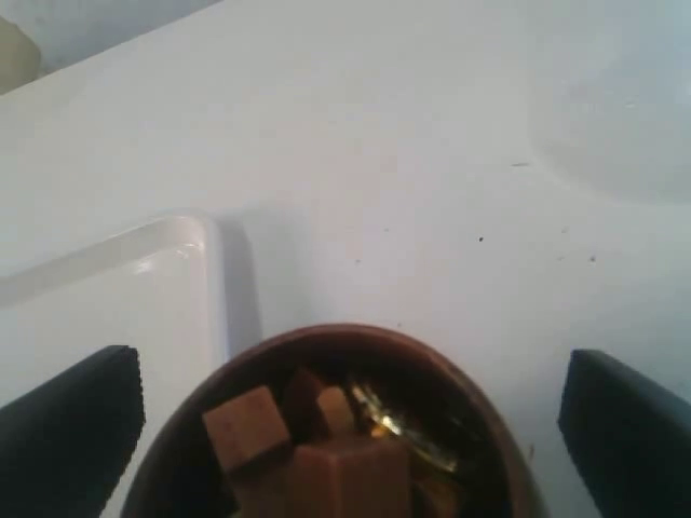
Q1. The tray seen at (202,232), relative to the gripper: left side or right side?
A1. Going by the photo, left.

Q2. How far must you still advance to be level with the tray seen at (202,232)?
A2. Approximately 5.1 inches.

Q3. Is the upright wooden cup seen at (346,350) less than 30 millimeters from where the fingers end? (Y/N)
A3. Y

